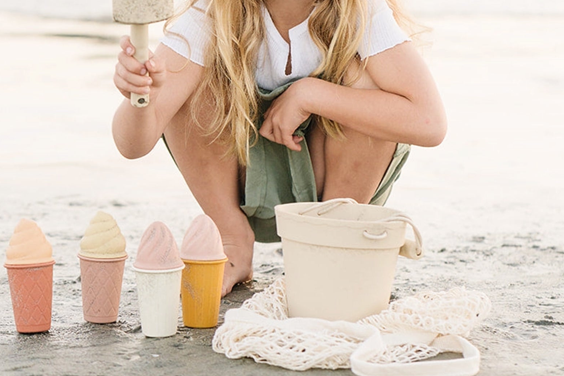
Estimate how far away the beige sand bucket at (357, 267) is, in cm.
235.2
